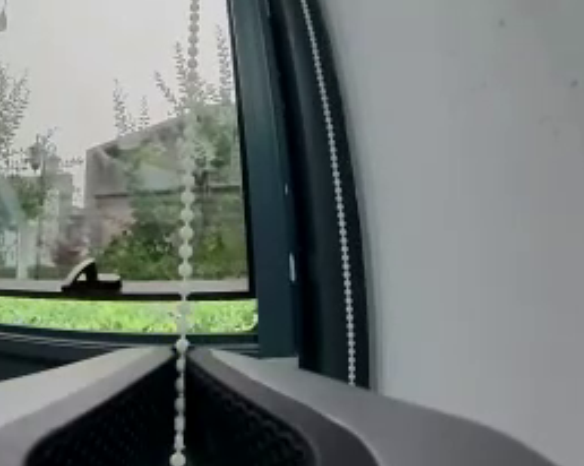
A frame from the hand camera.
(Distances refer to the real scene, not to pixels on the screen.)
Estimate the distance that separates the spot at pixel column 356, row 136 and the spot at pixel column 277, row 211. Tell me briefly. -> Somewhere around 92 mm.
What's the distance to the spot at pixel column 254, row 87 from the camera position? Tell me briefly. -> Maybe 312 mm.
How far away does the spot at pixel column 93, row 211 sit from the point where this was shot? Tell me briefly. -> It's roughly 566 mm from the lens.
